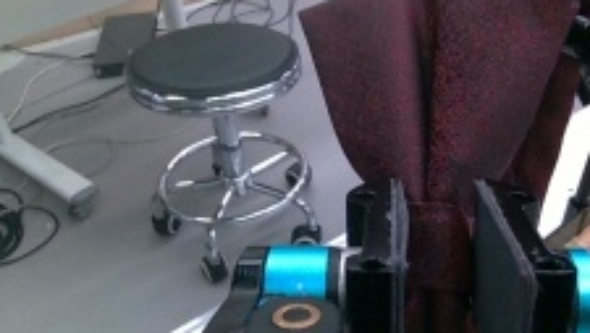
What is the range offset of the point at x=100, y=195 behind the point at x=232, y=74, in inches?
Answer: about 18.5 inches
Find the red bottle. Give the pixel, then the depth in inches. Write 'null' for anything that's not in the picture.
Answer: null
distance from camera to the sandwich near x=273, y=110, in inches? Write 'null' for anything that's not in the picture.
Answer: null
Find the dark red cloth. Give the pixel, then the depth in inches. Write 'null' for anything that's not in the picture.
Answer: x=444, y=85, 4.6 inches
